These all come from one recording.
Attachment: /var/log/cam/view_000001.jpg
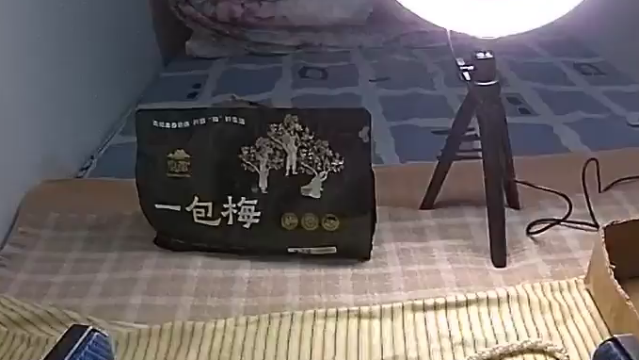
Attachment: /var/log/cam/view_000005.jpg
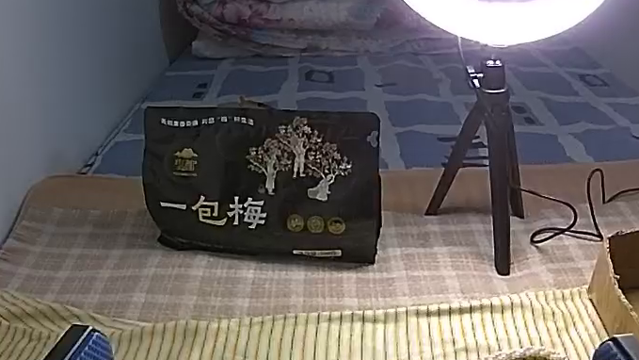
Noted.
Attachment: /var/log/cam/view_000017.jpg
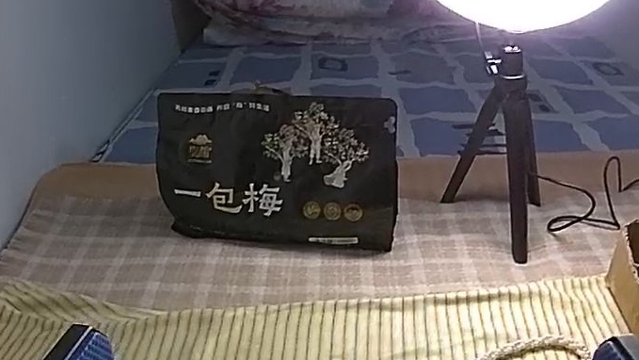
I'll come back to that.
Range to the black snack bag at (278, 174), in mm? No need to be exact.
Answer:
538 mm
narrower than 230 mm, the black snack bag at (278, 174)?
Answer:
yes
